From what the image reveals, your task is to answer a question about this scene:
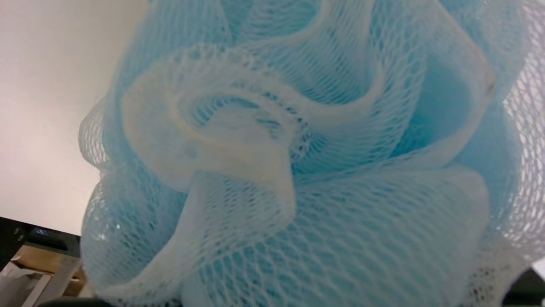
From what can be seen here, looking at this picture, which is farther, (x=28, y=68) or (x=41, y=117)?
(x=41, y=117)

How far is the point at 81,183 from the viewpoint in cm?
19.7

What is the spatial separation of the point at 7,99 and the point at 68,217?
0.422ft

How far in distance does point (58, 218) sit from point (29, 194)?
0.037 m

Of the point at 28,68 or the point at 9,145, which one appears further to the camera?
the point at 9,145

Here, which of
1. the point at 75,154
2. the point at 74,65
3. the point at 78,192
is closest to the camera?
the point at 74,65

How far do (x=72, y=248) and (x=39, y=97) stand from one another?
422mm

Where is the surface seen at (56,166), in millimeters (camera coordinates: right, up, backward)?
(-148, -7, -185)

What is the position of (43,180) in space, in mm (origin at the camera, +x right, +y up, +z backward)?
(-168, -18, -199)

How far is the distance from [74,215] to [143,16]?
8.05 inches

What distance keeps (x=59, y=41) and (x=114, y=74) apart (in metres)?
0.024

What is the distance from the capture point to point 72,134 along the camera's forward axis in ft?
0.527

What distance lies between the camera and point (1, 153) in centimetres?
18.1

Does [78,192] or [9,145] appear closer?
[9,145]

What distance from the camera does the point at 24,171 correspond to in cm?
19.4

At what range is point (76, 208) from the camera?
225 mm

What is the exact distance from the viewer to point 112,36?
11.5cm

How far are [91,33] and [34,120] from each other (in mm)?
79

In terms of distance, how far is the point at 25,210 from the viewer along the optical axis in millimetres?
237

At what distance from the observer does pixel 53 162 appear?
0.599 feet

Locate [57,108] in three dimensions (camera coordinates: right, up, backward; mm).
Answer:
(-117, 25, -147)

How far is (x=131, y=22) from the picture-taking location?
0.109 metres

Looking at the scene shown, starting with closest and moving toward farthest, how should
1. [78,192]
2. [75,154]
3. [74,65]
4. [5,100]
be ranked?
1. [74,65]
2. [5,100]
3. [75,154]
4. [78,192]
